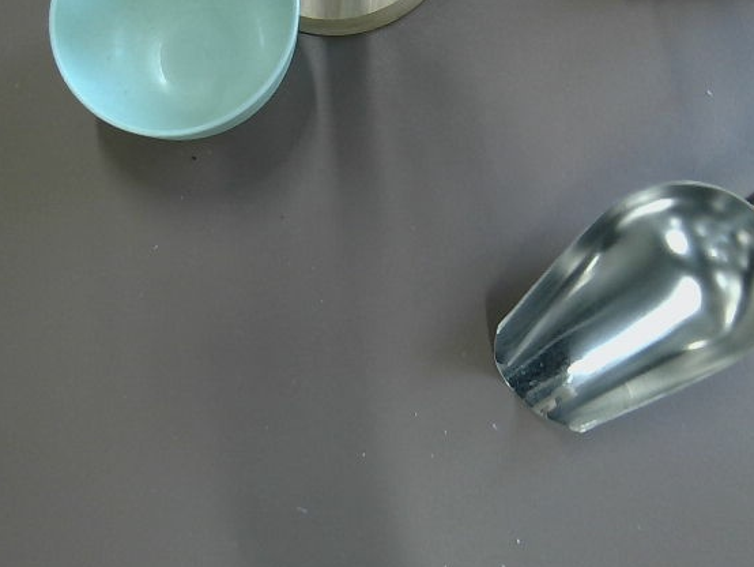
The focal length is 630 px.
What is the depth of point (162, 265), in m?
0.38
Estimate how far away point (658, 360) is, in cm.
32.4
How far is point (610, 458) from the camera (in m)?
0.34
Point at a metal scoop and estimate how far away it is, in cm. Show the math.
Position in the image: (663, 293)
Edges: (609, 210), (691, 382)
Apparent size = sqrt((691 - 609)^2 + (382 - 210)^2) = 191 px
True size: about 9.7 cm
Depth = focal length * true size / apparent size = 630 * 9.7 / 191 = 32.0 cm
